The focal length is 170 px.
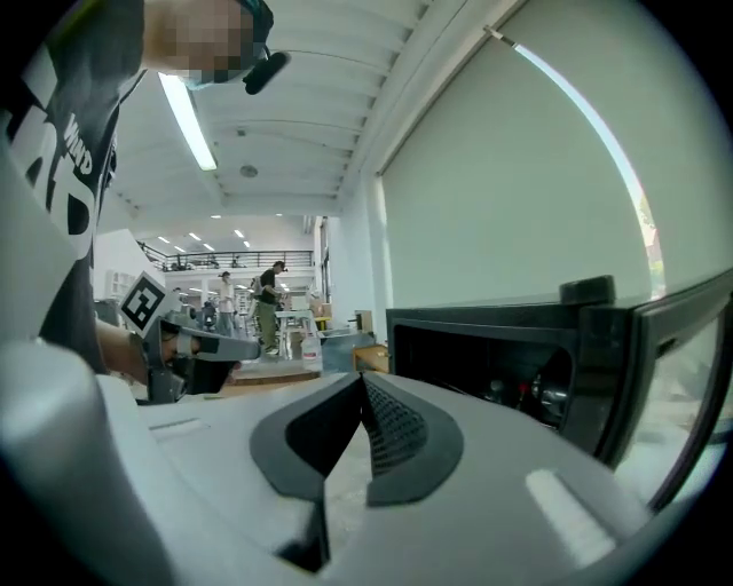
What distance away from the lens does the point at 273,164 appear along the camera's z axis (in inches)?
66.02

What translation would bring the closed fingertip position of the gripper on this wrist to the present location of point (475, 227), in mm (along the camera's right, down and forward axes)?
(603, -389, 706)

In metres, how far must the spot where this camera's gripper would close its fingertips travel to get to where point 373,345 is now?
1.49

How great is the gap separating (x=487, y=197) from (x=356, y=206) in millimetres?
1547

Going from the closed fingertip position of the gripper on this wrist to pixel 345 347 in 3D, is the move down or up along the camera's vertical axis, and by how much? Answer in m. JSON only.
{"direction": "down", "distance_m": 0.445}

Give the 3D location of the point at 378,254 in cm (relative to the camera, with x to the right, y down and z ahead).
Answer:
(12.9, -34.1, 166.7)

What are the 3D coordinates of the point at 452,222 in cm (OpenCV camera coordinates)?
(53.7, -41.0, 95.8)

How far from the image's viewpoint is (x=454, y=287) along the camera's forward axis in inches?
39.06

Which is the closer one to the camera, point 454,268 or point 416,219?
point 454,268

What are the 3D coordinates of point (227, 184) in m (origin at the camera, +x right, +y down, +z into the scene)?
(-1.892, -1.439, 1.789)

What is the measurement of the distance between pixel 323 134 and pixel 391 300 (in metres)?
1.85

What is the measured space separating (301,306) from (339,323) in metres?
0.72

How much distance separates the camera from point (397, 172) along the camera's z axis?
1445 millimetres

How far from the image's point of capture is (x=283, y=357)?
8.085ft

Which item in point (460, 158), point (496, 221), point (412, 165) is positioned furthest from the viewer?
point (412, 165)

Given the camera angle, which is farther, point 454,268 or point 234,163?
point 234,163

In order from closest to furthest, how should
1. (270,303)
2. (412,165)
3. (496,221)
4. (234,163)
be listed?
(496,221)
(412,165)
(234,163)
(270,303)

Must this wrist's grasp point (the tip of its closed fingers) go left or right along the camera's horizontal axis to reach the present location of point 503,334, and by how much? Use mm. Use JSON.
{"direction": "right", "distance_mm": 137}

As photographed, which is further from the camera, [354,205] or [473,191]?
[354,205]

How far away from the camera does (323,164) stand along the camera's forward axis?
1846 mm

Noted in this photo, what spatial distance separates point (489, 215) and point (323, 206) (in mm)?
2442

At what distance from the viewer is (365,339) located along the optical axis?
150.3cm

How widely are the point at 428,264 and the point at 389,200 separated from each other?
87.0cm

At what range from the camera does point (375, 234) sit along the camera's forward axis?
1.68m

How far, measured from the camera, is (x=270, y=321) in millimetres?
2678

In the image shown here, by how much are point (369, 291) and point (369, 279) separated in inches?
4.49

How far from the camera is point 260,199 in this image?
2.22m
